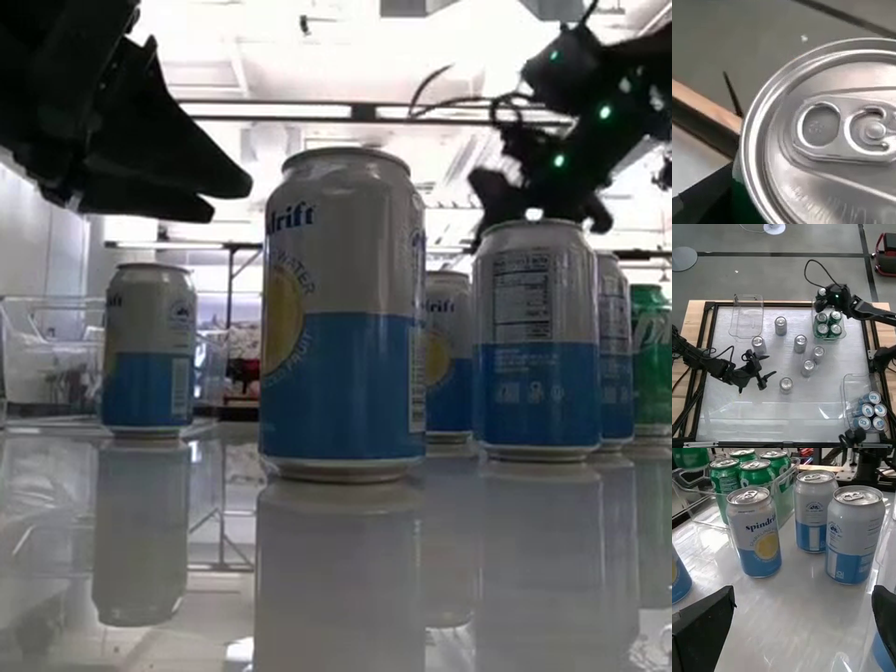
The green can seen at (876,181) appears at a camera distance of 6.9 centimeters.
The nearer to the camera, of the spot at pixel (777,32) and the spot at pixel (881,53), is the spot at pixel (881,53).
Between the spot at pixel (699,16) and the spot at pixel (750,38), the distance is 37.3 centimeters.
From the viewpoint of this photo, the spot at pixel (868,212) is 6.6 centimeters away.
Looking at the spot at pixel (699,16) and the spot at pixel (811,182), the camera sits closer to the spot at pixel (811,182).
